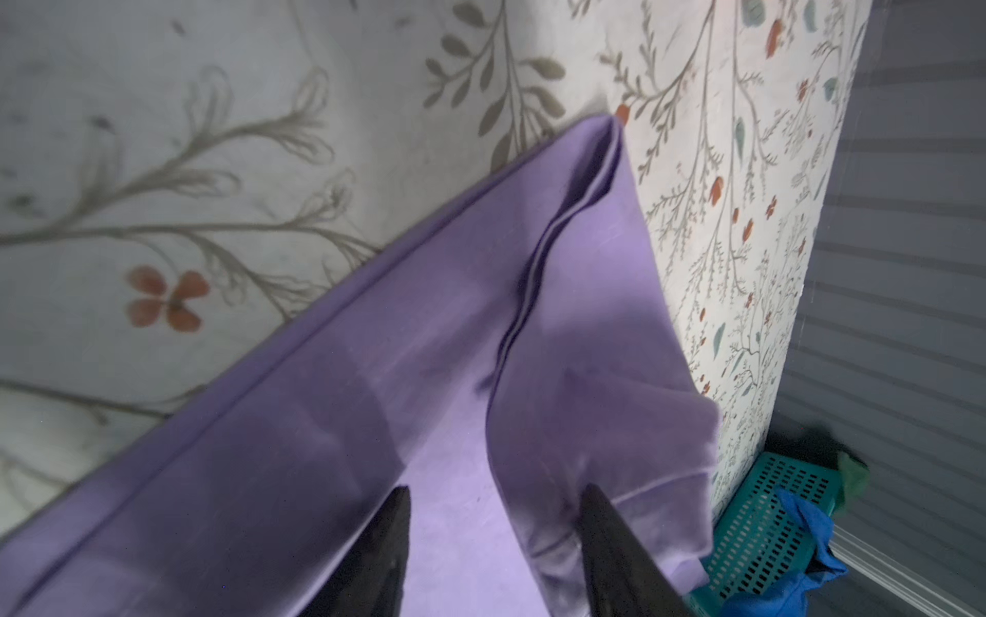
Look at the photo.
Relative to where the gripper currently aims, the purple cloth at (484, 367) lies 0 cm to the left and 2 cm up.
The scene depth at the purple cloth at (484, 367) is 12 cm.
